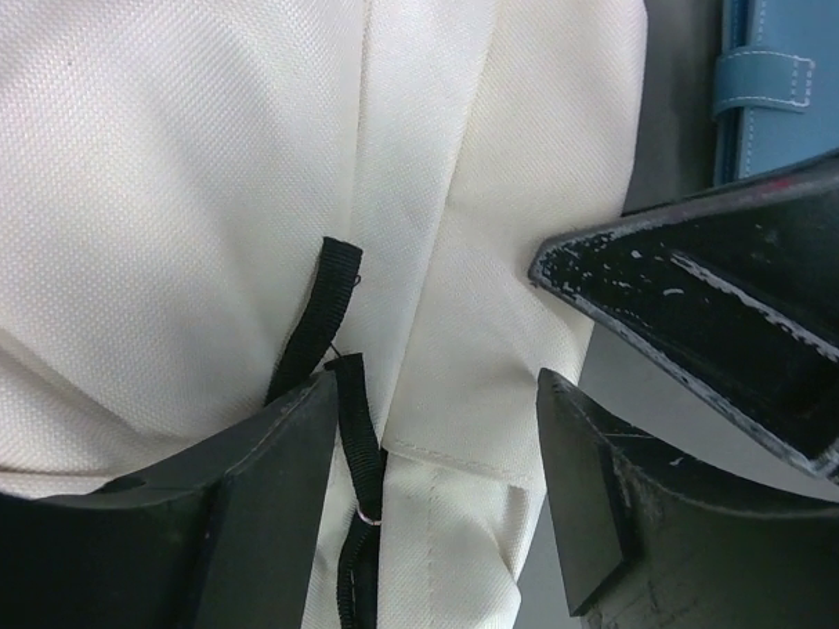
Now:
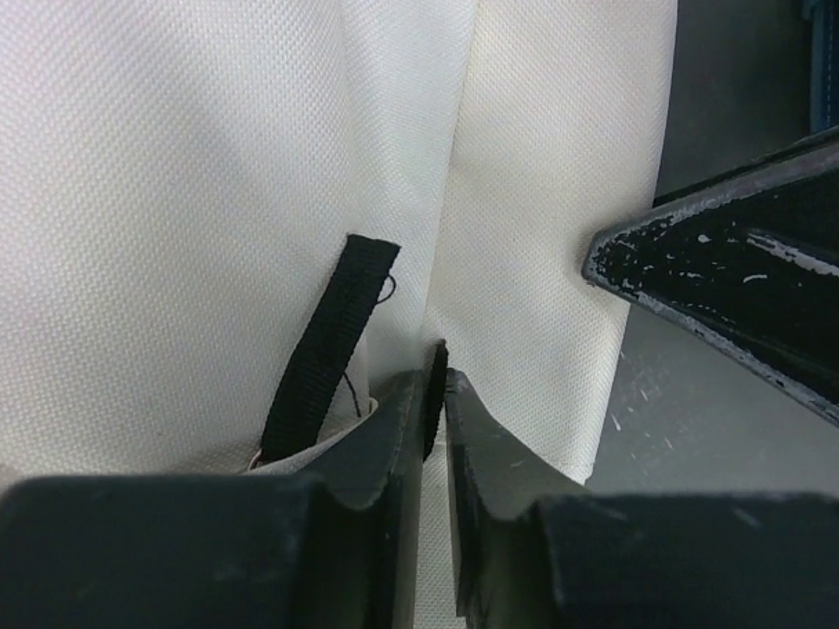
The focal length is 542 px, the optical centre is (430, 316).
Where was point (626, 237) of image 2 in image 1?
moved
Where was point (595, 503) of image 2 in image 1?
on the gripper
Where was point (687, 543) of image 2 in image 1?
on the gripper
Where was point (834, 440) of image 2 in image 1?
[714, 452]
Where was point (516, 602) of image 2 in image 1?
on the gripper
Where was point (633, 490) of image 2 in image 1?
on the gripper
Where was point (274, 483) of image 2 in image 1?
on the gripper
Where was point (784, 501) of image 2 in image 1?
on the gripper
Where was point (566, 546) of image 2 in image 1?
on the gripper
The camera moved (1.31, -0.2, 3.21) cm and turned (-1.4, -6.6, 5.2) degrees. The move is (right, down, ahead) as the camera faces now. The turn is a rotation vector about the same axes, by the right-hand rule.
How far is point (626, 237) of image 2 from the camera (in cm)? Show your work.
In image 1: it moved, so can't triangulate
Estimated depth ~ 12.0 cm
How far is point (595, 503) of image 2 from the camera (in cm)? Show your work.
In image 1: it moves with the camera, so can't triangulate
Estimated depth ~ 3.3 cm
